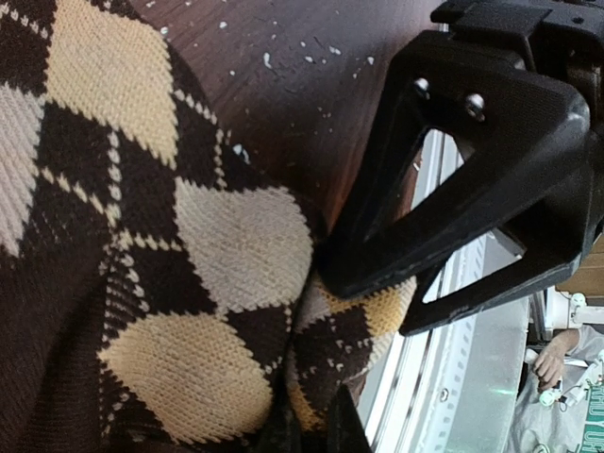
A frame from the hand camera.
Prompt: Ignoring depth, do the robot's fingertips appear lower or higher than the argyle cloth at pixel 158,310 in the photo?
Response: lower

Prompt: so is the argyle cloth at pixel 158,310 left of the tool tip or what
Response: yes

